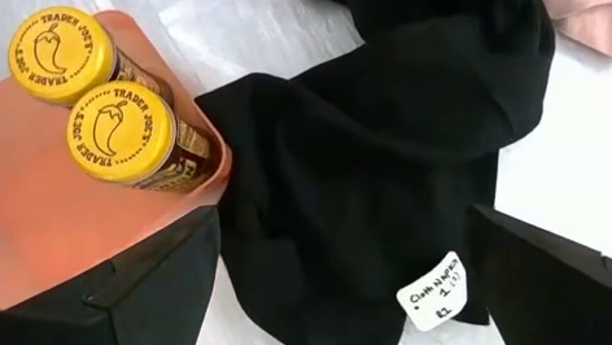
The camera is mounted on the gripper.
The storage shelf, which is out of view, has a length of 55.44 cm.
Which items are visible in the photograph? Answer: Two jars, an orange tray, black fabric, a handwritten label, pink material and gripper jaws
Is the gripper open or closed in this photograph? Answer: It is open
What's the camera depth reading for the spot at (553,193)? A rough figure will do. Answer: Approx. 30 centimetres.
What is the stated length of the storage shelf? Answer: The stated length of the storage shelf is 55.44 cm.
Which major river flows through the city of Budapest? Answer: The Danube
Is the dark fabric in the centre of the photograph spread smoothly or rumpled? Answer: The dark fabric is rumpled.
